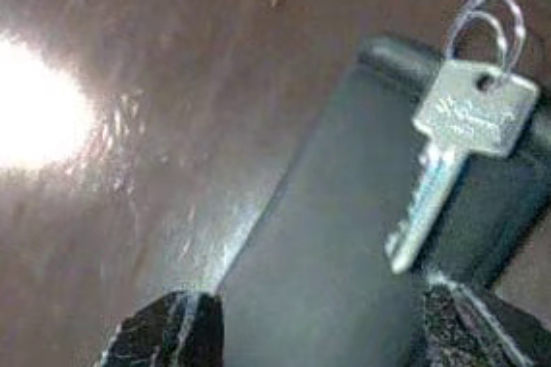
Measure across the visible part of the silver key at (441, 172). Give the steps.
Actual size ≈ 5.0 cm
Edge pixels: (390, 267), (498, 68)
Size in pixels = sqrt((498 - 390)^2 + (267 - 68)^2) = 226 px
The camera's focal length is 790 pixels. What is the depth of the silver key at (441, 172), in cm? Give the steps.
Depth = focal length * actual size / size in pixels = 790 * 5.0 / 226 = 17.5 cm
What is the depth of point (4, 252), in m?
0.29
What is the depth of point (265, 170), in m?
0.22
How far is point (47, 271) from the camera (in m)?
0.27
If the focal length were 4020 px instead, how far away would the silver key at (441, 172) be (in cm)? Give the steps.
Depth = focal length * actual size / size in pixels = 4020 * 5.0 / 226 = 88.9 cm
